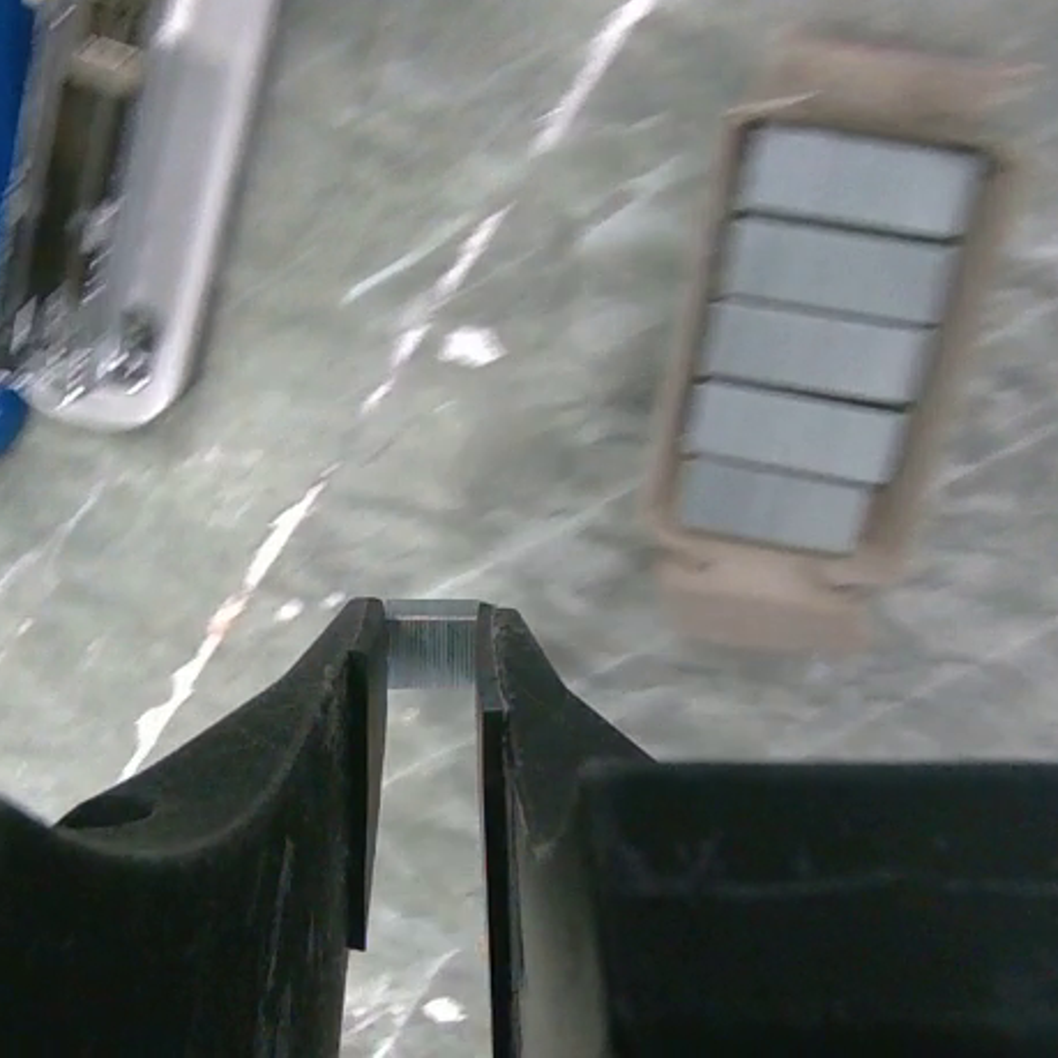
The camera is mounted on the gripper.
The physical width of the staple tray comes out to 4.6 centimetres.
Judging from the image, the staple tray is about 10.2 centimetres long.
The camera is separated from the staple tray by 16.2 centimetres.
